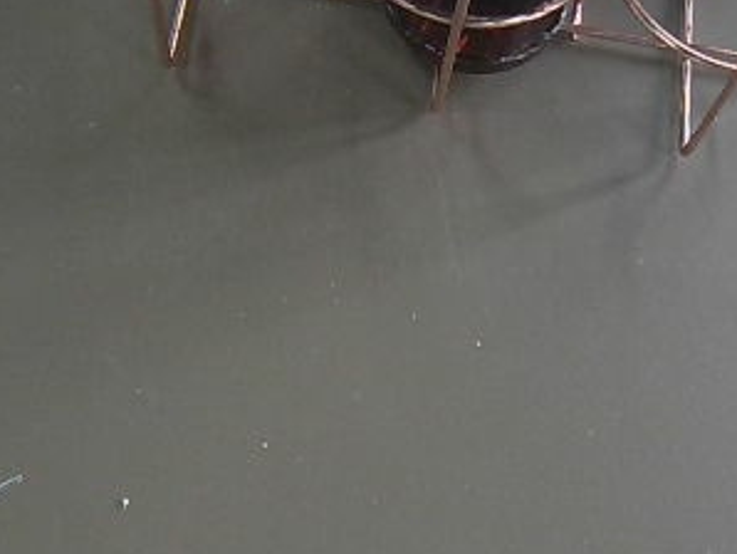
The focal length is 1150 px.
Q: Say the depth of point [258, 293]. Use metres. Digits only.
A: 0.37
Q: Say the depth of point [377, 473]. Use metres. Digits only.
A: 0.35
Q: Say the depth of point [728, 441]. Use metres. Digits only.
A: 0.36
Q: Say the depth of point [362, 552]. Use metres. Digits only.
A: 0.34
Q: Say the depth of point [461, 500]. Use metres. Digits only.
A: 0.35
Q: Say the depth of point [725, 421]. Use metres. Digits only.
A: 0.37
